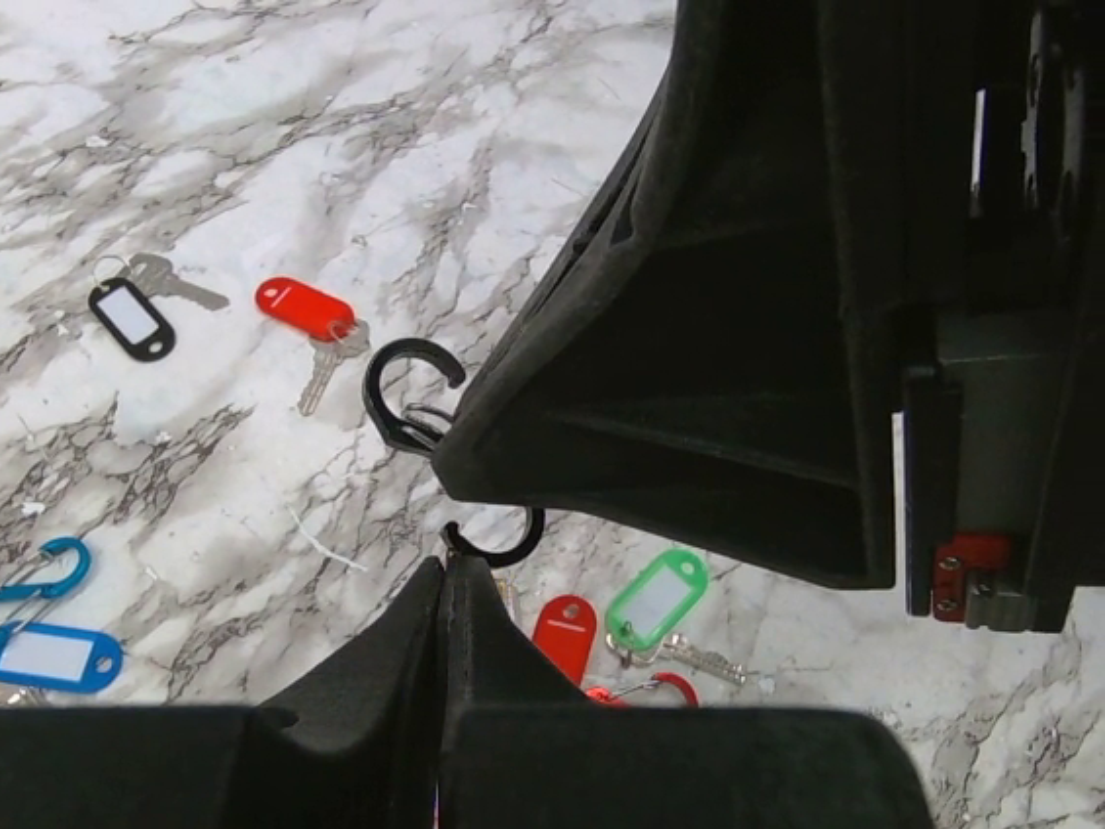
### Turn this picture upside down. Is the green tag near (667,587) then on the right or left of the black tag near (124,311)?
Left

### To push the red tag near (286,298) toward the green tag near (667,587), should I put my hand on the right or left side of the red tag near (286,298), as seen from the camera?
Left

### If the photo were rotated 90 degrees clockwise, which would be further left: the green tag near (667,587) or the red tag near (286,298)?
The green tag

### Suppose the red tag near (286,298) is dragged straight away from the blue clip near (16,591). Which way does it move in the camera's view, left or right?
Right

### Once the picture is rotated 180 degrees, which would have the smaller top-origin y pixel value, the red tag near (286,298) or the green tag near (667,587)?
The green tag

